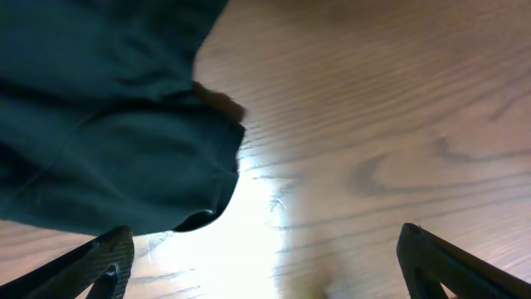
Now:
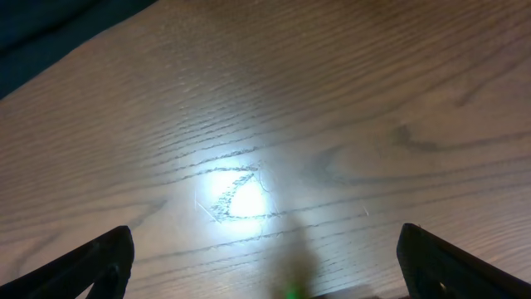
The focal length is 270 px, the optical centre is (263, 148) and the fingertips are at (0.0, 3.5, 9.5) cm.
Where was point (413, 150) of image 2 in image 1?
[449, 161]
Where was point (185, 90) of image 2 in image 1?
[244, 93]
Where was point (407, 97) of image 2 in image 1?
[449, 110]
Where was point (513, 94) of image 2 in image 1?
out of view
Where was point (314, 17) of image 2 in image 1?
[376, 30]
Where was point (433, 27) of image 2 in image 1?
[477, 47]
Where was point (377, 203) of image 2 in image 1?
[410, 212]
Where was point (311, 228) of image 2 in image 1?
[347, 238]
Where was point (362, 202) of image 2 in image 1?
[397, 211]
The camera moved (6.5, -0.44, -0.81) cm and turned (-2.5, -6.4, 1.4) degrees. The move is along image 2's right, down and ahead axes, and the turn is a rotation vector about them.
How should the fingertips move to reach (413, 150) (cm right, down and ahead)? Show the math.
In image 1: (449, 161)
Lens distortion: small
Without the rotation = (449, 161) rotated by (2.5, 6.4, -1.4) degrees = (497, 144)
Disparity in x = 497 - 413 = 84 px
Pixels from centre = 497 - 263 = 234 px
Depth = (focal length * move right - pixels from centre * move ahead) / disparity = (270 * 6.5 - 234 * (-0.81)) / 84 = (1755 - (-189.54)) / 84 = 1944.54 / 84 = 23.1 cm
Right of the camera = (x - centre x) * depth / focal length = (413 - 263) * 23.1 / 270 = 12.8 cm
Down from the camera = (y - centre y) * depth / focal length = (150 - 148) * 23.1 / 270 = 0.2 cm
From the fingertips = (right, down, depth) - fingertips = (12.8, 0.2, 23.1) - (0.0, 3.5, 9.5) = (12.8, -3.3, 13.6) cm
Between the fingers? no
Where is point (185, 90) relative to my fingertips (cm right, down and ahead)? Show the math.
In image 1: (244, 93)
Lens distortion: small
Without the rotation = (244, 93) rotated by (2.5, 6.4, -1.4) degrees = (273, 81)
Disparity in x = 273 - 185 = 88 px
Pixels from centre = 273 - 263 = 10 px
Depth = (focal length * move right - pixels from centre * move ahead) / disparity = (270 * 6.5 - 10 * (-0.81)) / 88 = (1755 - (-8.1)) / 88 = 1763.1 / 88 = 20.0 cm
Right of the camera = (x - centre x) * depth / focal length = (185 - 263) * 20.0 / 270 = -5.8 cm
Down from the camera = (y - centre y) * depth / focal length = (90 - 148) * 20.0 / 270 = -4.3 cm
From the fingertips = (right, down, depth) - fingertips = (-5.8, -4.3, 20.0) - (0.0, 3.5, 9.5) = (-5.8, -7.8, 10.5) cm
Between the fingers? no
